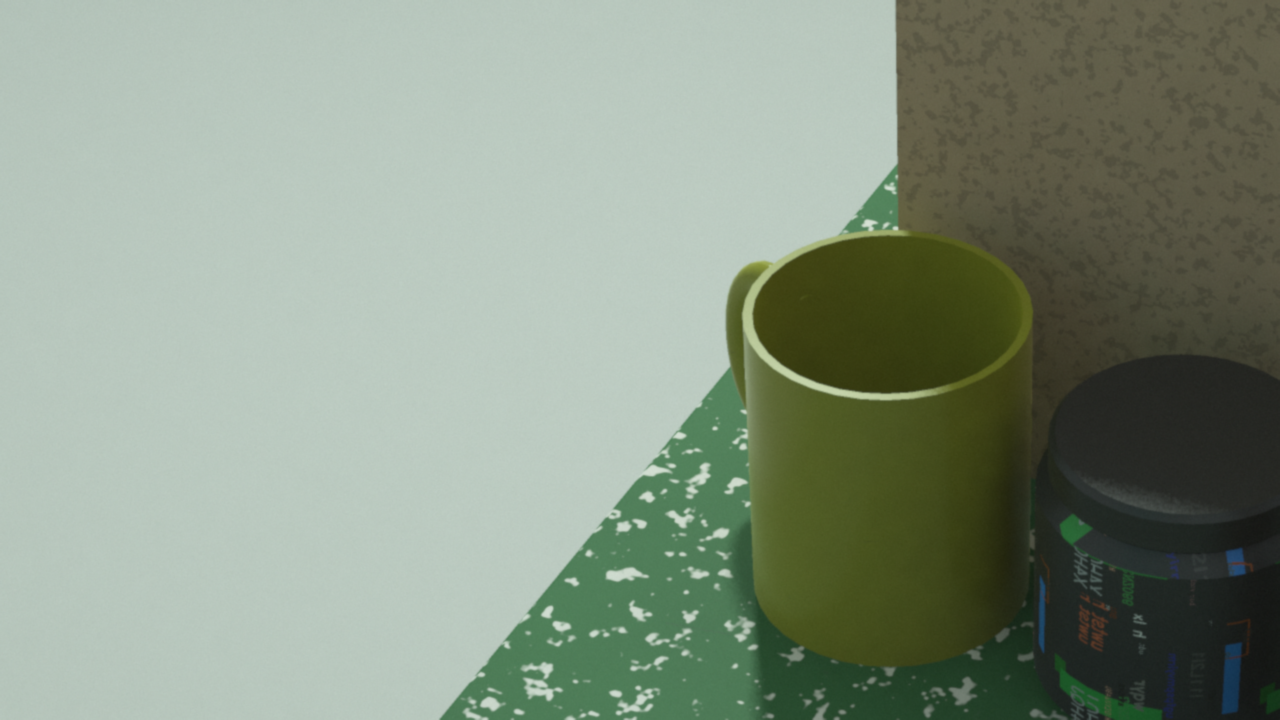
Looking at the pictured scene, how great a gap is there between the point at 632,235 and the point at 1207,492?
1.579 m

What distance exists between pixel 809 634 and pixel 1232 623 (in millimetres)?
147

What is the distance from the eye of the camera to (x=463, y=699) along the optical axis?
3.991ft

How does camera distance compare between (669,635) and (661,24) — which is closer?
(669,635)

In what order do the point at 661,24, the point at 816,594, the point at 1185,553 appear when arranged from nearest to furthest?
the point at 1185,553, the point at 816,594, the point at 661,24

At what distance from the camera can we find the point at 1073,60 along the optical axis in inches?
46.78

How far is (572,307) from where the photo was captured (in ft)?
8.629

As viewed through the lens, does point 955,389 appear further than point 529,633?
No

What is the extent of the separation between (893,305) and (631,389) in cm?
131.4

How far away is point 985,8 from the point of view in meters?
1.191

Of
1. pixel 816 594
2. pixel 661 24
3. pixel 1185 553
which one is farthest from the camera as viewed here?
pixel 661 24

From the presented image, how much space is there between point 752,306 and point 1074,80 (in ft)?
0.400

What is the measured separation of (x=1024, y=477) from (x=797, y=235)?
1482 millimetres

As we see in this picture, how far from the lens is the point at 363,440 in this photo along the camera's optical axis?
2.522 m

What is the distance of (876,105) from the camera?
281.4 cm

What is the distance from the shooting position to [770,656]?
4.022ft

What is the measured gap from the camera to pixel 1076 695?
1.179 meters

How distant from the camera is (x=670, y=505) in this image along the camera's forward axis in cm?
129.0

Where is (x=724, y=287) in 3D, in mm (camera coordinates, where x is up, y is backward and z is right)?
(50, -2640, 58)

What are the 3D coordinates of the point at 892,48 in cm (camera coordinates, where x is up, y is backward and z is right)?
(23.3, -287.6, 18.9)

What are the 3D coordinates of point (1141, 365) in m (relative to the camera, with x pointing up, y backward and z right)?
(-0.002, -1.183, 0.154)

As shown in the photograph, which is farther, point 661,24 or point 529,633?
point 661,24

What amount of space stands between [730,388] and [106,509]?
1.199 m
